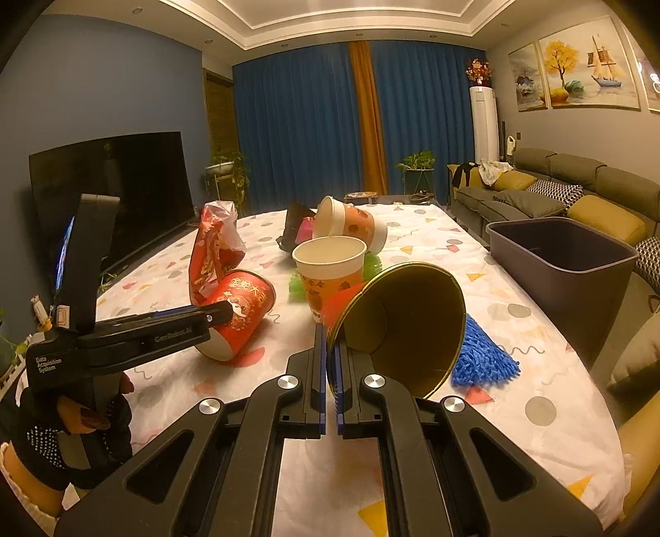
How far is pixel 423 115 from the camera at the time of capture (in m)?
2.652

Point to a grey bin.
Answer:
(565, 256)

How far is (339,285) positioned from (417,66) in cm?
354.7

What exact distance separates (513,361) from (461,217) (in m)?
2.518

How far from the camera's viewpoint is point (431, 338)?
0.444 feet

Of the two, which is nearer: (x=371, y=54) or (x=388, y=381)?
(x=388, y=381)

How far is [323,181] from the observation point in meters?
3.197

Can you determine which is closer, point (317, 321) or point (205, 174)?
point (317, 321)

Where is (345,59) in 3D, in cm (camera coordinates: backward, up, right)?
(-242.3, 268.5, 21.5)

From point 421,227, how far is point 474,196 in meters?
1.861

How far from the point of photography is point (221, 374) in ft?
0.680

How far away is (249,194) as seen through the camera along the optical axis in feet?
11.041

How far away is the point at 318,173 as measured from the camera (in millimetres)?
3159

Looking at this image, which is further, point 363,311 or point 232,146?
point 232,146

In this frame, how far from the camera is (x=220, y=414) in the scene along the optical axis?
2.42 inches

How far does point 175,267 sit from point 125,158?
1401 mm

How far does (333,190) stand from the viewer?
324.1 cm

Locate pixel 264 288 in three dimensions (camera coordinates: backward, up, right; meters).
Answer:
(-0.261, -0.019, -0.067)
